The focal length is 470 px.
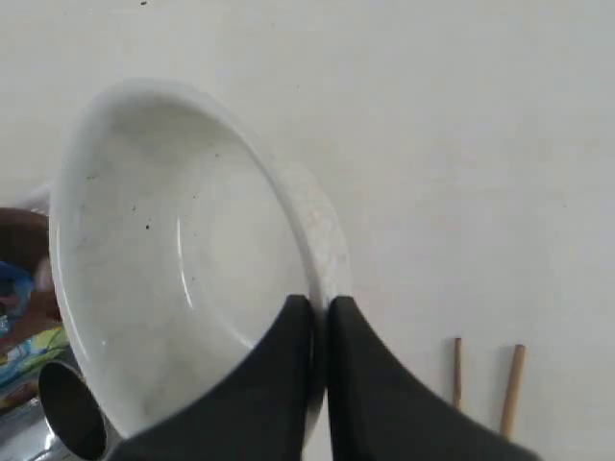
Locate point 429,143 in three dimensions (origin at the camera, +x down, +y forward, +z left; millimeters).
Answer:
(-50, 351, -90)

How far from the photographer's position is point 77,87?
337mm

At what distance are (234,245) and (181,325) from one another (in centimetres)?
3.9

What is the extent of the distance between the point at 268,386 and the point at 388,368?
0.071ft

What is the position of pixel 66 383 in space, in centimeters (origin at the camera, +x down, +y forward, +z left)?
(9.5, 26.5, 13.3)

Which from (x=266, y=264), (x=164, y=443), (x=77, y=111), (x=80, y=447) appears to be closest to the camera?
(x=164, y=443)

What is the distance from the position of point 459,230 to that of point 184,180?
22.6 cm

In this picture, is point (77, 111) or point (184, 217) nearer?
point (184, 217)

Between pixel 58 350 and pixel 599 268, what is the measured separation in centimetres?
36.4

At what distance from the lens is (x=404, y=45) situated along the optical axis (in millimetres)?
356

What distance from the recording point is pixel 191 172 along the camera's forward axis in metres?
0.187

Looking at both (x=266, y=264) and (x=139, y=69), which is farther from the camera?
(x=139, y=69)

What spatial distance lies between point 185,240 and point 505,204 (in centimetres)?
25.0

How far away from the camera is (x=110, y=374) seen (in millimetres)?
169

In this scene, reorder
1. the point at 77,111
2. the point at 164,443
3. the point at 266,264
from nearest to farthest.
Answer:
1. the point at 164,443
2. the point at 266,264
3. the point at 77,111

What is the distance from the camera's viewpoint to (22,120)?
0.332 m

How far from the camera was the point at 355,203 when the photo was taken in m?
0.343

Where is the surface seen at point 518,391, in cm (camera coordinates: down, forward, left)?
(12.6, 33.6, -14.9)

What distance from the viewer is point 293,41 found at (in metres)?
0.351

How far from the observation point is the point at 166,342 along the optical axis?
0.607 feet

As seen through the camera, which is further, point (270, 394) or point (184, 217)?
point (184, 217)

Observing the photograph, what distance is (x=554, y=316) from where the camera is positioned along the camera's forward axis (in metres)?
0.344
